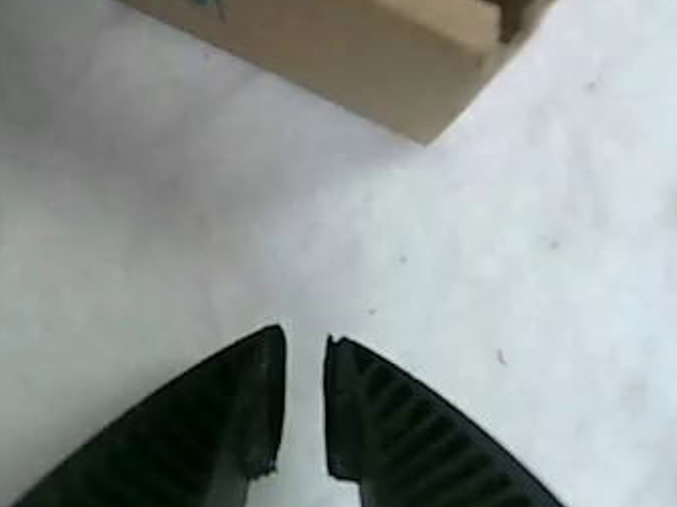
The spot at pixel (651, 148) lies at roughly 0.142 m from the camera.
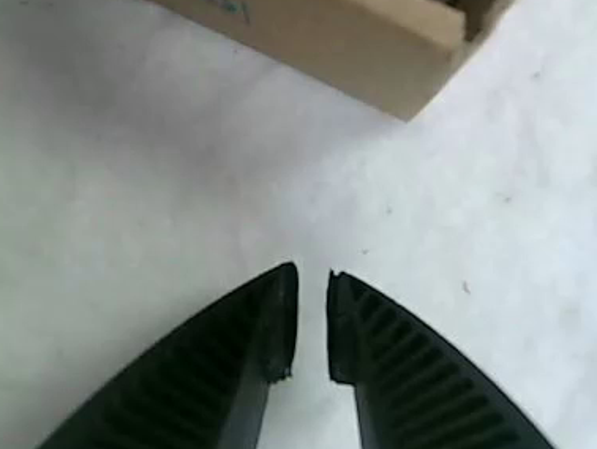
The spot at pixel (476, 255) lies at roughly 0.138 m from the camera.
